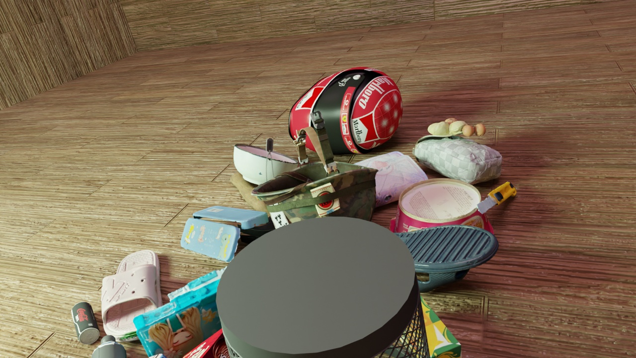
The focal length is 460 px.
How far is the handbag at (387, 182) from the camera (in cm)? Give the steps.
Opposite edges: (375, 203), (427, 177)
Physical span across the line of sight ≈ 12.1 cm
Apparent span = √((427 - 375)² + (203 - 177)²) = 58 px
Distance = focal length · physical span / apparent span = 460 · 12.1 / 58 = 96.0 cm
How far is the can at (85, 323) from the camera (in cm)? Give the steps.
Opposite edges: (79, 302), (90, 344)
Physical span across the line of sight ≈ 7.1 cm
Apparent span = √((90 - 79)² + (344 - 302)²) = 43 px
Distance = focal length · physical span / apparent span = 460 · 7.1 / 43 = 76.0 cm
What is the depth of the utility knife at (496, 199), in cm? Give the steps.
Opposite edges: (477, 208), (514, 186)
Physical span across the line of sight ≈ 7.4 cm
Apparent span = √((514 - 477)² + (208 - 186)²) = 43 px
Distance = focal length · physical span / apparent span = 460 · 7.4 / 43 = 79.2 cm
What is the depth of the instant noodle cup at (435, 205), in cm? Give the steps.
Opposite edges: (390, 228), (493, 228)
Physical span across the line of sight ≈ 18.0 cm
Apparent span = 493 - 390 = 103 px
Distance = focal length · physical span / apparent span = 460 · 18.0 / 103 = 80.4 cm
